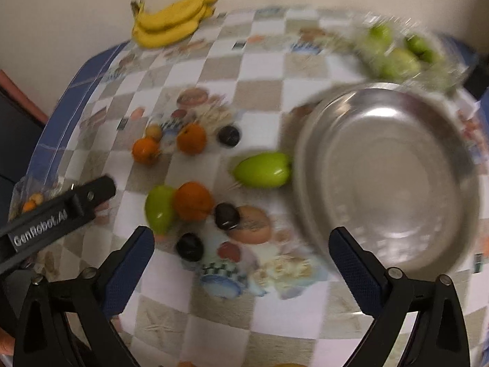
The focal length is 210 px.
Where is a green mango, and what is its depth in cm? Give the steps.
Location: (266, 170)
Opposite edges: (233, 170), (290, 170)
Span in the image = 290 - 233 = 57 px
True span ≈ 5.6 cm
Distance from the camera = focal length · true span / span in the image = 210 · 5.6 / 57 = 20.6 cm
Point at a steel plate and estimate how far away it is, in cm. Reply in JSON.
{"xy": [383, 166], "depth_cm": 19.6}
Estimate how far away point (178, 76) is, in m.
0.332
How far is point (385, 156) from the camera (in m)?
0.199
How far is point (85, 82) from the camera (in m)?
0.468
